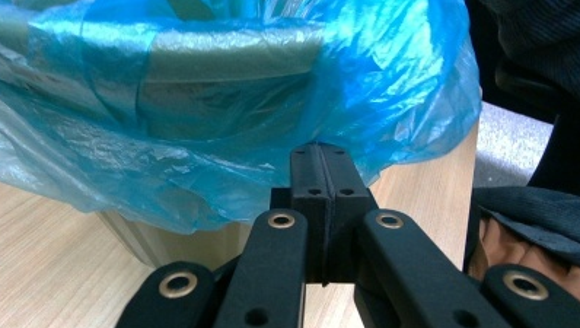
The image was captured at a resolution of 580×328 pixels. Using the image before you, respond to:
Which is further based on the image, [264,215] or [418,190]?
[418,190]

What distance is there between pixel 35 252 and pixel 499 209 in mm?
448

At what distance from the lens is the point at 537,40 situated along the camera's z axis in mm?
306

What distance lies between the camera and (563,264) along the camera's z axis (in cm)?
29.3

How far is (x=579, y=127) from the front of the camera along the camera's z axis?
37.2 centimetres

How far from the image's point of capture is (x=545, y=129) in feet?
4.817

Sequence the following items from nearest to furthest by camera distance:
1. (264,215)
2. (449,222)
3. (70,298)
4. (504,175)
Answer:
(264,215), (70,298), (449,222), (504,175)

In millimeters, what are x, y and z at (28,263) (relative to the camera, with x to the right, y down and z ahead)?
(-188, 71, 224)

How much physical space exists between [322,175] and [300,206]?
14mm

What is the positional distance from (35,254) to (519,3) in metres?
0.456

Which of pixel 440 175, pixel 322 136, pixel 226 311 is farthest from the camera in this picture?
pixel 440 175

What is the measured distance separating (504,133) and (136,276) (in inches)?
62.97

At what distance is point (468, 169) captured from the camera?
34.5 centimetres

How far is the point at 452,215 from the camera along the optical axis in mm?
303

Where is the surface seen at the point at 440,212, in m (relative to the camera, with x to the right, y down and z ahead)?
(0.144, 0.046, 0.302)

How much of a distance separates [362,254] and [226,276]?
3.3 centimetres

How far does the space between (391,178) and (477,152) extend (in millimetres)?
1178

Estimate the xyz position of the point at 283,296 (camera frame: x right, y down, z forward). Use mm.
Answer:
(-1, 22, 52)

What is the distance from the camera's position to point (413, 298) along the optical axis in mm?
52

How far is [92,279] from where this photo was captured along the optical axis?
0.223 m

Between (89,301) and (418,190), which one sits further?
(418,190)

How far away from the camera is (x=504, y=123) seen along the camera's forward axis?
1.450m

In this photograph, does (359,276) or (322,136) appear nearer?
(359,276)
